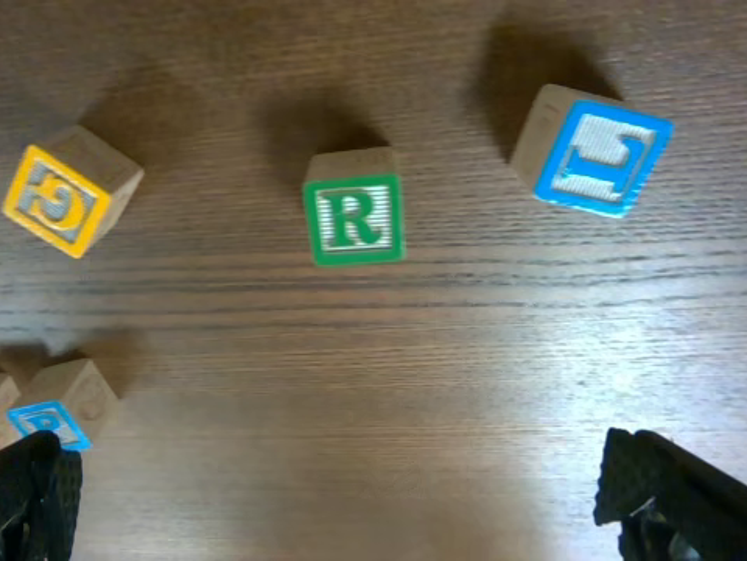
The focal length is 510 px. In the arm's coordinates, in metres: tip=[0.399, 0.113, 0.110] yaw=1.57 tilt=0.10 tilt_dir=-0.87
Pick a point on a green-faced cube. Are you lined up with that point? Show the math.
Green-faced cube: at (354, 203)
Where the gripper would land: (334, 260)
Error right in the image: about 0.005 m
Error up in the image: about 0.020 m
Image right, in the arm's axes = (cos(yaw), sin(yaw)) = (cos(1.57), sin(1.57)) = (0.001, 1.000)
Image up, in the arm's axes = (-sin(yaw), cos(yaw)) = (-1.000, 0.001)
Move = error right * image right + error up * image up = 0.005 * (0.001, 1.000) + 0.020 * (-1.000, 0.001) = (-0.020, 0.005) m
New position = tip + move = (0.399, 0.113) + (-0.020, 0.005) = (0.379, 0.118) m
Distance to move = sqrt((-0.020)^2 + 0.005^2) = 0.021 m
Lined up (within 0.02 m)? 0.021 >= 0.02, so no
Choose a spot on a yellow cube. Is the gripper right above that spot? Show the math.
Yellow cube: at (77, 179)
Where the gripper would land: (334, 260)
Error right in the image: about -0.086 m
Error up in the image: about 0.025 m
Image right, in the arm's axes = (cos(yaw), sin(yaw)) = (cos(1.57), sin(1.57)) = (0.001, 1.000)
Image up, in the arm's axes = (-sin(yaw), cos(yaw)) = (-1.000, 0.001)
Move = error right * image right + error up * image up = -0.086 * (0.001, 1.000) + 0.025 * (-1.000, 0.001) = (-0.025, -0.086) m
New position = tip + move = (0.399, 0.113) + (-0.025, -0.086) = (0.374, 0.027) m
Distance to move = sqrt((-0.025)^2 + (-0.086)^2) = 0.090 m
Lined up (within 0.02 m)? 0.090 >= 0.02, so no
